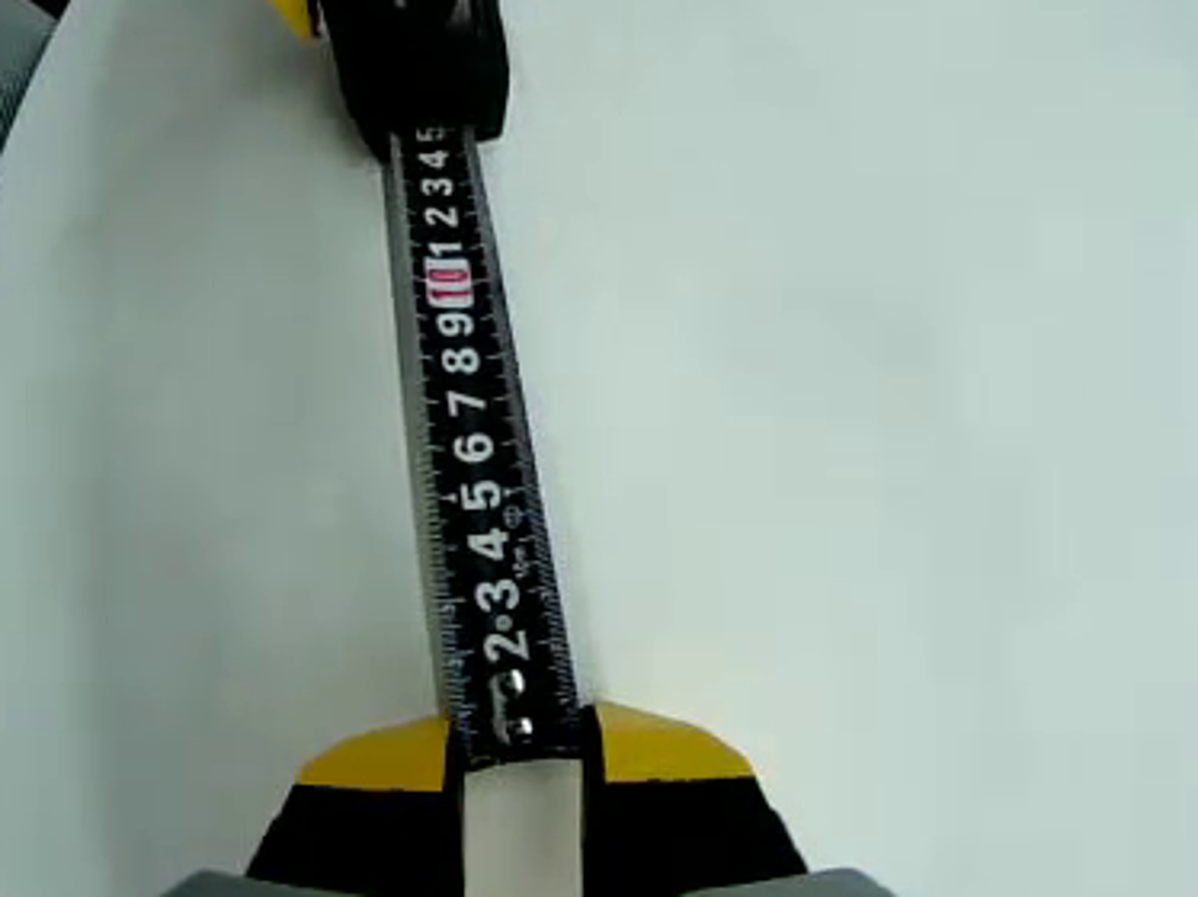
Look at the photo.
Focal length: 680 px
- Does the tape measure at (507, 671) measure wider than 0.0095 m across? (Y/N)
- Y
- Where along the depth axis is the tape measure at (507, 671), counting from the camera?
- 0.117 m
